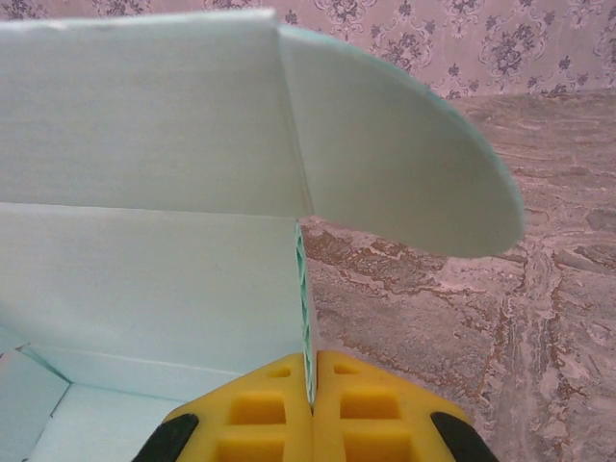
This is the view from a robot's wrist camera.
I'm trying to figure out if point (438, 419) or point (257, 286) is closer to the camera. Which?
Answer: Point (438, 419).
Checking: how far is the paper box at pixel (144, 269) from my camera right now (m)?
Answer: 0.101 m.
How far off is point (513, 406) from whoever took this picture (m)?
Answer: 0.179 m.
Camera-to-point (253, 350) range (m)?
Answer: 0.125 m.
the depth at point (456, 32) (m)?
Answer: 0.384 m.
